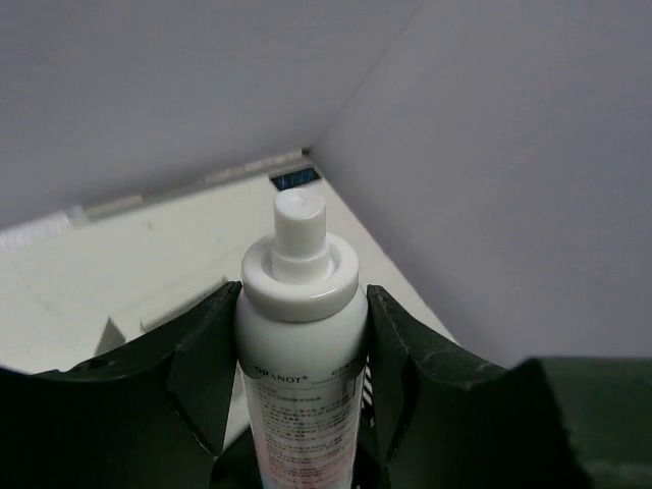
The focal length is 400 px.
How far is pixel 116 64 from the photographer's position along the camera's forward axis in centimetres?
30.7

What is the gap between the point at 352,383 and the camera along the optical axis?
0.428 ft

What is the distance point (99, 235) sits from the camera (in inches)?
16.04

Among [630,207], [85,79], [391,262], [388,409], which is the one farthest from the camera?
[391,262]

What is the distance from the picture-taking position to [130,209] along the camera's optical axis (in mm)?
454

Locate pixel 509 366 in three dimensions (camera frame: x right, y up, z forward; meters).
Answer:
(0.316, -0.195, 0.656)

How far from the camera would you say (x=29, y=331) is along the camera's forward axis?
0.33 metres

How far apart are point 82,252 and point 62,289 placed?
44 mm

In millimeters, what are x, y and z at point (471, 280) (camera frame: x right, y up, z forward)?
(245, -52, 639)

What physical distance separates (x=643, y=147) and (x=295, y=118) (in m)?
0.44

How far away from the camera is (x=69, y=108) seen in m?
0.31

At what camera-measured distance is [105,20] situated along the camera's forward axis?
0.27m

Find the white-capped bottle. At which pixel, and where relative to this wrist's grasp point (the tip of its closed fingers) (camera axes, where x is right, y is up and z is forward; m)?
(303, 347), offset (0.001, -0.011, -0.036)

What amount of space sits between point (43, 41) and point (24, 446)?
303 millimetres

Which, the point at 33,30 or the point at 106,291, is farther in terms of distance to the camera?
the point at 106,291

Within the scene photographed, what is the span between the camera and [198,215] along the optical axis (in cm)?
49.1

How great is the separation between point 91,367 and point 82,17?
27.9 cm

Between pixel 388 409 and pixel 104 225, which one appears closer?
pixel 388 409
